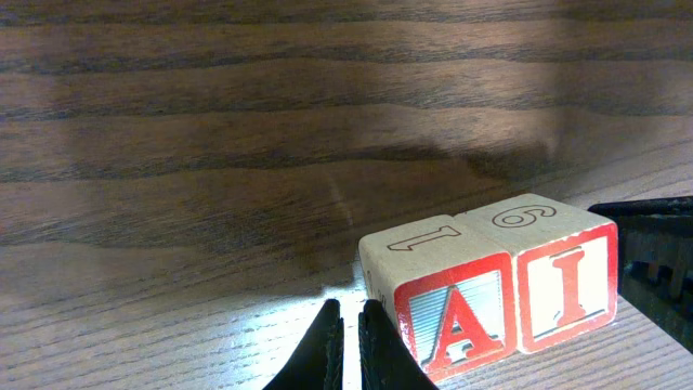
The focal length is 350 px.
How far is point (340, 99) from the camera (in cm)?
9.3
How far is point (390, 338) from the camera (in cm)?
7.3
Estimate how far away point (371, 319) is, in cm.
8.1
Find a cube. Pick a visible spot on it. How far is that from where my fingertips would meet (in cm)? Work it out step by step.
Where the fingertips would meet: at (345, 319), depth ≈ 9.5 cm
Cube: at (557, 237), depth ≈ 8.3 cm
Forward = object depth − fingertip depth = 8.3 − 9.5 = -1.2 cm
Right of the fingertips ≈ 5.1 cm
Down from the fingertips ≈ -2.4 cm
Total distance = √(forward² + right² + down²) = √((-1.2)² + 5.1² + (-2.4)²) = 5.8 cm
